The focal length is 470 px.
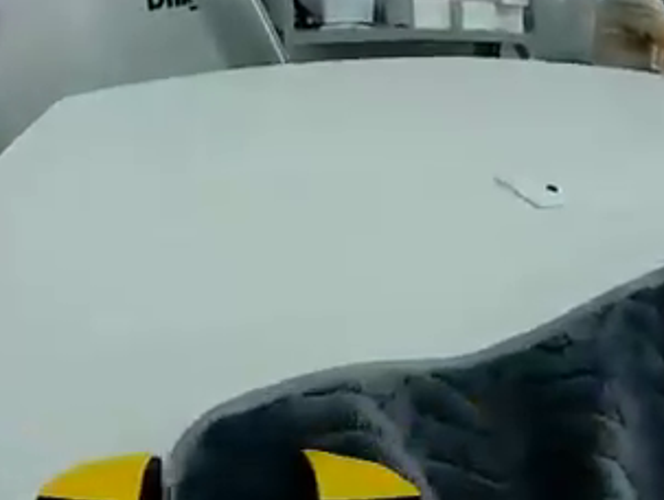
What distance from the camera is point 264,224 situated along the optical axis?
27.5cm

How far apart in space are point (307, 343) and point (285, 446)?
7.2cm

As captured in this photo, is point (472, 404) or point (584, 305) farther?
point (584, 305)

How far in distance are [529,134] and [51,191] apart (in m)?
0.45

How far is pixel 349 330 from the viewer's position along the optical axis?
0.644 feet

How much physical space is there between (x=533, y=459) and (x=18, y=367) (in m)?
0.20

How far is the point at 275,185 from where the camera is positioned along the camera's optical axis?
32.4 centimetres

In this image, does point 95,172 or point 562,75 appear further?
point 562,75

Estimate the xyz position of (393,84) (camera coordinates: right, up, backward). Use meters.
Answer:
(0.092, 0.230, -0.620)

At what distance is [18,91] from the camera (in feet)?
6.42

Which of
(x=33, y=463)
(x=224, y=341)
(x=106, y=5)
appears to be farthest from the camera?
(x=106, y=5)

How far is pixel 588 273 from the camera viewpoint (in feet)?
0.76

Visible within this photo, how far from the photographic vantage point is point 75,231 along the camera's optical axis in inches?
10.64

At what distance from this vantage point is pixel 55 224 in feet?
0.91

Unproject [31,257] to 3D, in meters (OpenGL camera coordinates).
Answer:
(-0.182, -0.005, -0.241)

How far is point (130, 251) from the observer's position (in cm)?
24.8

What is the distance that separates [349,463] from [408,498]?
0.061 feet

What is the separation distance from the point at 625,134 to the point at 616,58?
125.8 cm

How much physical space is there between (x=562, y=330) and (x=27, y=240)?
30.9 centimetres

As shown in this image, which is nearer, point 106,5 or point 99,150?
point 99,150

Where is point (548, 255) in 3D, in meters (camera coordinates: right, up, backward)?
(0.125, -0.003, -0.245)

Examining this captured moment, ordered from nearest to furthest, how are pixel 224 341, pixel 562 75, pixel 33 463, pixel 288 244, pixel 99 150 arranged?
pixel 33 463 → pixel 224 341 → pixel 288 244 → pixel 99 150 → pixel 562 75

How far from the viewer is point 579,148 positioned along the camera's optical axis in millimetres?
408
